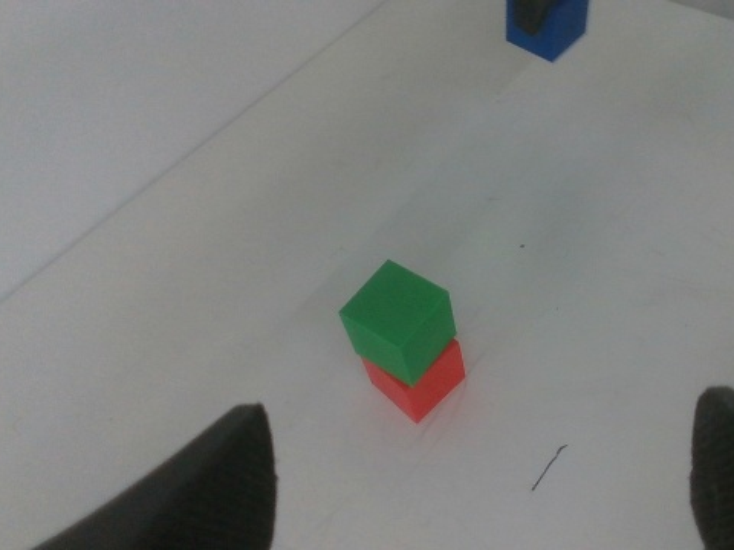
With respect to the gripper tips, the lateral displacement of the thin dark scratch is 52 mm to the right.
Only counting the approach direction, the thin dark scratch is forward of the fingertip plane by 291 mm.
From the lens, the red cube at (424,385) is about 468 mm away.
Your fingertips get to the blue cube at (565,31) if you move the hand 66 mm to the right, 59 mm up and 411 mm forward.
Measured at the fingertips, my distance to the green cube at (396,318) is 303 mm.
